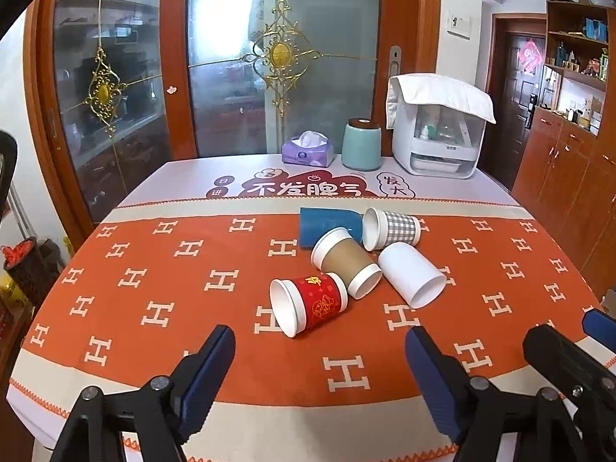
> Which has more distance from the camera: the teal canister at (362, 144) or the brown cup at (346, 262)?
the teal canister
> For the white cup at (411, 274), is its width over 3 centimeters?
yes
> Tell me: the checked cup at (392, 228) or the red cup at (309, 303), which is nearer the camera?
the red cup
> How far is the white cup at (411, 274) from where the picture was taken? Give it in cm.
about 36.4 centimeters
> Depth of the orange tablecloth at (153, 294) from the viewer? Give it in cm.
about 37.9 centimeters
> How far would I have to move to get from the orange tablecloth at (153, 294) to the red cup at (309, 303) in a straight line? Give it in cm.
about 27.1 centimeters
